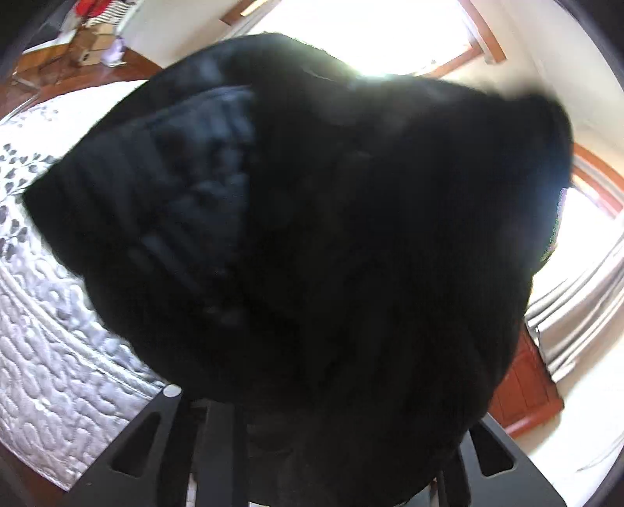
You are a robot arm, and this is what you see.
Q1. For the log: distance between the surface at (372, 68) and the surface at (364, 62)?
A1. Looks like 0.10 m.

Q2. how far away is the surface at (364, 62) from the camera in this shot
A2. 1.61 m, roughly.

Q3. Are the camera and the surface at (372, 68) separated by more than 0.94 m? Answer yes or no.
A3. Yes

